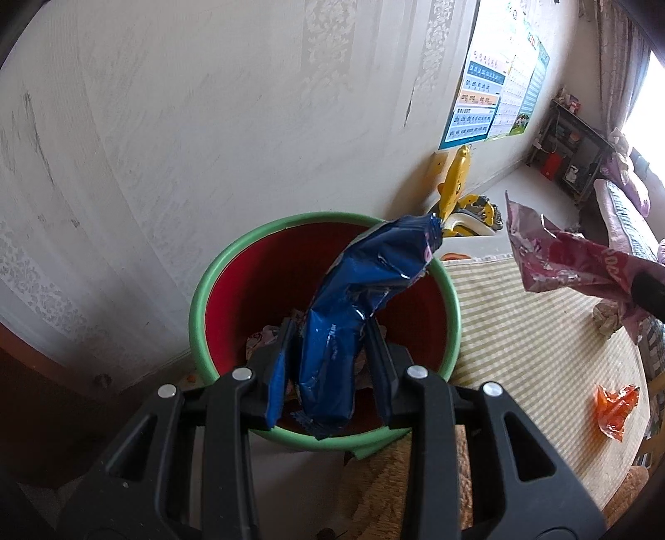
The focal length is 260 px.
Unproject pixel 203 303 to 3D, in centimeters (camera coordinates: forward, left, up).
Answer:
(20.3, 11.1, -3.6)

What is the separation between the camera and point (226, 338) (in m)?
0.255

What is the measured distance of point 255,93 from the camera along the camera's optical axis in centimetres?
25.3

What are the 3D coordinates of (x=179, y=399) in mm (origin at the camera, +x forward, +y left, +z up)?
(61, 47, -43)

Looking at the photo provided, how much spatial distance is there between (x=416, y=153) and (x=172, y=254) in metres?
0.569

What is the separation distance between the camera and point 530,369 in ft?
0.681

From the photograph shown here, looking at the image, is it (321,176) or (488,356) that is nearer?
(488,356)

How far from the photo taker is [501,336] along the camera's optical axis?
23.4 cm

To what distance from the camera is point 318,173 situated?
16.67 inches

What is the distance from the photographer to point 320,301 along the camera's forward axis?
4.05 inches

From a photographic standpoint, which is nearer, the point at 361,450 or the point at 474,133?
the point at 361,450

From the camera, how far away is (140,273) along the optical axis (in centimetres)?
31.6

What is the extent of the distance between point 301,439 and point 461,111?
0.777 metres

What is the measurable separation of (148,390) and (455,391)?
0.750 meters

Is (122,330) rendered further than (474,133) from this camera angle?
No

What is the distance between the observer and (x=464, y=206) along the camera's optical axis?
832mm

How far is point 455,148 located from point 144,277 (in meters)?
0.866

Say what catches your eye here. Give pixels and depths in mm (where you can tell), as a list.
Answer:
- pink wrapper [561, 262]
- crumpled blue snack wrapper [358, 291]: 107 mm
